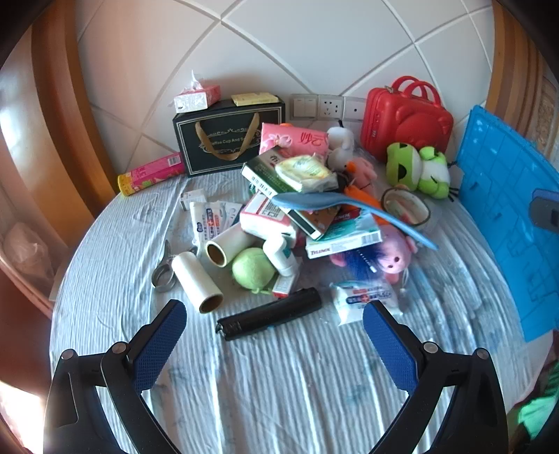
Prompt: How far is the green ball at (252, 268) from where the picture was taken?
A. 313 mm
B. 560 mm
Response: A

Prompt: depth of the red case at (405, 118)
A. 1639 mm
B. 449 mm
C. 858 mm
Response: B

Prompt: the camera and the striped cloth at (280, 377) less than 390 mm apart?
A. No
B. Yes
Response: B

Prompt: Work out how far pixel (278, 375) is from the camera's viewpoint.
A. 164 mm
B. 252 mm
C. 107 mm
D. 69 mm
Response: B

